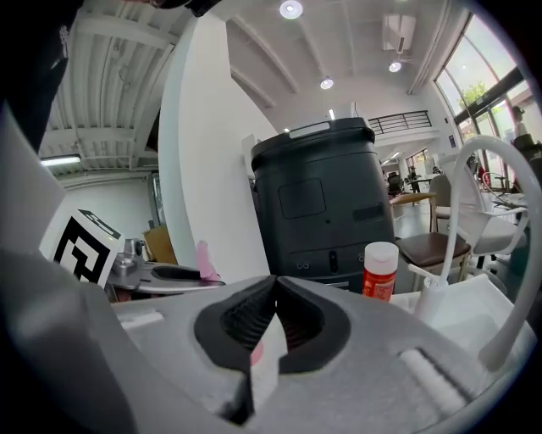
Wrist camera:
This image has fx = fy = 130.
Prompt: From where this photo was taken, how far away is the point at (221, 208) (millimetres)?
Response: 341 mm

Prompt: Judge whether the point at (175, 203) lies more than 120 mm away from the camera. Return a boolean.
Response: True

Prompt: What distance is the point at (258, 100) from the camera at (millimetres)?
Response: 3955 mm

Prompt: Give me the depth of the point at (261, 151). Use millimetres.
Response: 417 mm

Prompt: Now find how far the point at (258, 100) is from the point at (190, 110). Use millimetres.
Response: 5535 mm

Prompt: Between the point at (301, 191) and the point at (190, 110), which is nearer the lens?
Response: The point at (190, 110)

Prompt: Work out how far the point at (306, 255) is from the camera's viewpoint. Use millimetres.
Response: 466 mm

